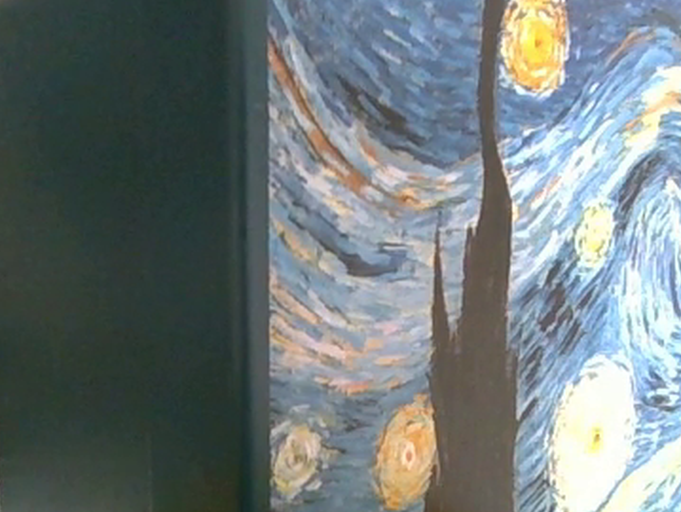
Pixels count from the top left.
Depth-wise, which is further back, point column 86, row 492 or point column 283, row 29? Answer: Point column 86, row 492, it's more distant.
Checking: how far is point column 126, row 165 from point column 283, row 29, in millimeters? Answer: Just about 24 millimeters.
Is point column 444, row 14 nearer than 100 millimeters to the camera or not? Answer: Yep.
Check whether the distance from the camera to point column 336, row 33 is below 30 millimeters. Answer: Nope.
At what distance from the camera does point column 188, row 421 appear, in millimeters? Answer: It's roughly 71 millimeters from the lens.
